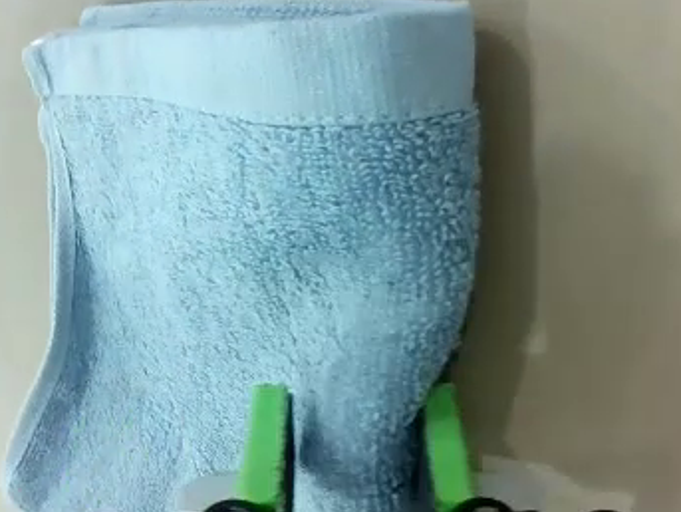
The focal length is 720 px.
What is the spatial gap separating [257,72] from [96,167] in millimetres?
95

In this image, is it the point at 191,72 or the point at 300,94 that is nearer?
the point at 300,94

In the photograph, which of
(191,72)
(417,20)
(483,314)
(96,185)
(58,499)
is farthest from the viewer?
(58,499)

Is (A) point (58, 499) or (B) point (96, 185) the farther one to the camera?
(A) point (58, 499)

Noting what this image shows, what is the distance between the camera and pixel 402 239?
134 millimetres

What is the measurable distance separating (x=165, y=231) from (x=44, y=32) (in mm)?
129

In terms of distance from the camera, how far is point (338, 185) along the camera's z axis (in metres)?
0.138

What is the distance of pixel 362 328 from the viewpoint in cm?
14.3

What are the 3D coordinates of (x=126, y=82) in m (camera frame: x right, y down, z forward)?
(-0.060, -0.048, 0.191)

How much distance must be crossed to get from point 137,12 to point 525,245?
14.2 cm

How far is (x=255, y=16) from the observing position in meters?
0.159

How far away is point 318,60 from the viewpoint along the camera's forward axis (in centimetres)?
13.1

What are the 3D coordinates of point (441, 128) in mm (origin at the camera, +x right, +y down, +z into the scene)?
(18, -23, 126)

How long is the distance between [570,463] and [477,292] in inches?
1.57

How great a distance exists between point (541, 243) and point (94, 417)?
0.582 ft

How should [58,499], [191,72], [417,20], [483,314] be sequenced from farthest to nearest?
[58,499] > [191,72] > [483,314] > [417,20]

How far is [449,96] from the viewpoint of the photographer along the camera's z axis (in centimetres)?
12.5

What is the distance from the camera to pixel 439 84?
0.124 m

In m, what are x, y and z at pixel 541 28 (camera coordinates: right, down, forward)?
(0.036, -0.040, 0.120)

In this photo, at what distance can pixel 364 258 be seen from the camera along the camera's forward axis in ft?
0.461

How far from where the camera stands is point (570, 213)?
12.5 cm

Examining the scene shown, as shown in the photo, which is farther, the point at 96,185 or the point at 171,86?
the point at 96,185

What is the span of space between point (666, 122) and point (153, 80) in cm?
12.7
